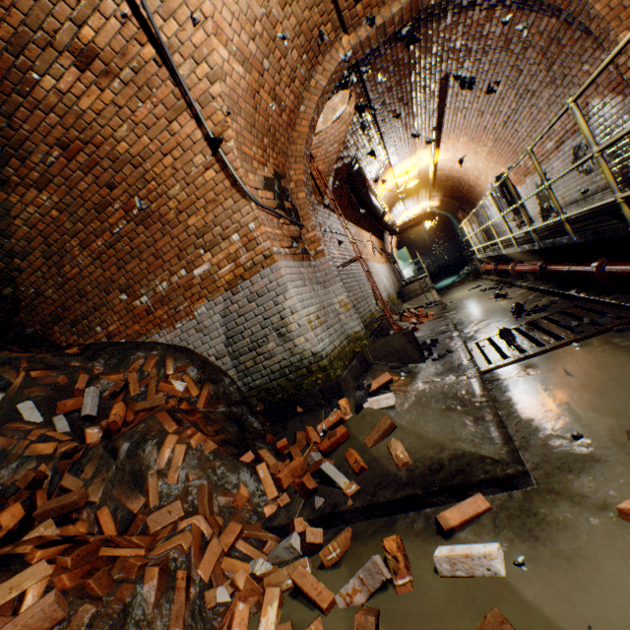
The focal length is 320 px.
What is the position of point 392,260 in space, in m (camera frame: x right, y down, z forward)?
(4.09, -2.89, 16.69)

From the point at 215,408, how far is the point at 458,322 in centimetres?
552

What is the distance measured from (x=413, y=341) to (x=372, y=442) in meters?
2.15

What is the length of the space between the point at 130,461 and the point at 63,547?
2.44ft

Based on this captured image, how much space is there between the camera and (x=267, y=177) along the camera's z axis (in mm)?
4047

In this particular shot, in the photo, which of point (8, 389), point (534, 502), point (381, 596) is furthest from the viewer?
point (8, 389)

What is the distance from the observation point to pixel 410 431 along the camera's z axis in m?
2.78

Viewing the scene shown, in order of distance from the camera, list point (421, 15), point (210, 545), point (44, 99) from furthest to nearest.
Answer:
1. point (421, 15)
2. point (44, 99)
3. point (210, 545)

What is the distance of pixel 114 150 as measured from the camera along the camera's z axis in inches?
140

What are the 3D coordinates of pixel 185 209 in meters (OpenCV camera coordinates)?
(-1.60, -1.31, 3.90)

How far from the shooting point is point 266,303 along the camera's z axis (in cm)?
391

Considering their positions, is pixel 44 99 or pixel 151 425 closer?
pixel 151 425

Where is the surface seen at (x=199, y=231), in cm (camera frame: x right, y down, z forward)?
(-146, -105, 397)

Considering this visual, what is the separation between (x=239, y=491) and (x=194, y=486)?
381 mm

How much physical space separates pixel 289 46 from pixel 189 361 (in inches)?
163

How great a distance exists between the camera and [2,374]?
3.59 meters

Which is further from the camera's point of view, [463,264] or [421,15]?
[463,264]

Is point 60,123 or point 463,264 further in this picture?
point 463,264

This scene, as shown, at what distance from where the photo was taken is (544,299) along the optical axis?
5.54 meters

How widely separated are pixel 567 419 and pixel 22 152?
5.77 metres

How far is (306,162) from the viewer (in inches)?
195

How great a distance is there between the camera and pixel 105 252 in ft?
14.2

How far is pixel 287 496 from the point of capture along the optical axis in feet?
9.08
